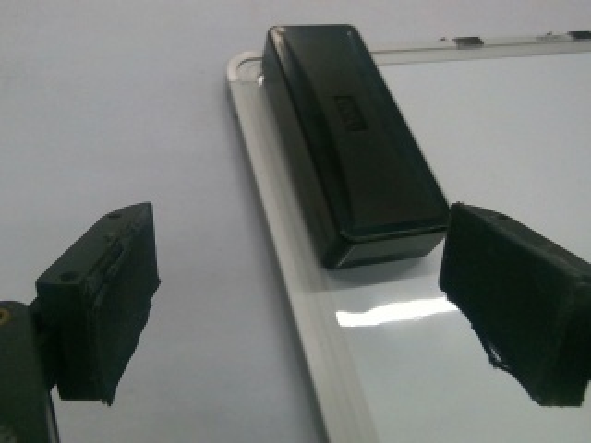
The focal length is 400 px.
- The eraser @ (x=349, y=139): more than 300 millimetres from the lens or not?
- no
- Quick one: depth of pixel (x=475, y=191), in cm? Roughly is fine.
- around 21 centimetres
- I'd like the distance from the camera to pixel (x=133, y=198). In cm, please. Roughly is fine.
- around 18 centimetres
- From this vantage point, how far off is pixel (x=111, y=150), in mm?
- around 193 millimetres
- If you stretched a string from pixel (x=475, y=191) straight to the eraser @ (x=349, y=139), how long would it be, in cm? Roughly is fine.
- around 8 centimetres
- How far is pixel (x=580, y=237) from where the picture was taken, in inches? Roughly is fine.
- around 8 inches
